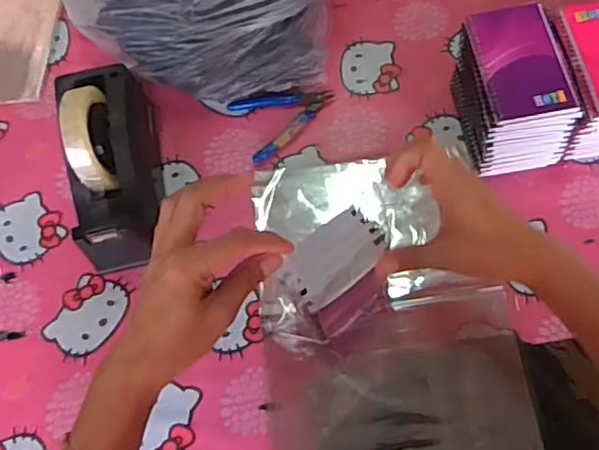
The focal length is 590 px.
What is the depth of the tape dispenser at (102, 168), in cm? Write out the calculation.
Endpoints: (99, 67), (126, 269)
True size: about 21.3 cm
Size in pixels = sqrt((126 - 99)^2 + (269 - 67)^2) = 204 px
Distance from the camera = focal length * true size / size in pixels = 590 * 21.3 / 204 = 61.6 cm
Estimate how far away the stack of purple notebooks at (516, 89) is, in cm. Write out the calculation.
Endpoints: (491, 10), (536, 168)
True size: about 17.6 cm
Size in pixels = sqrt((536 - 491)^2 + (168 - 10)^2) = 164 px
Distance from the camera = focal length * true size / size in pixels = 590 * 17.6 / 164 = 63.3 cm
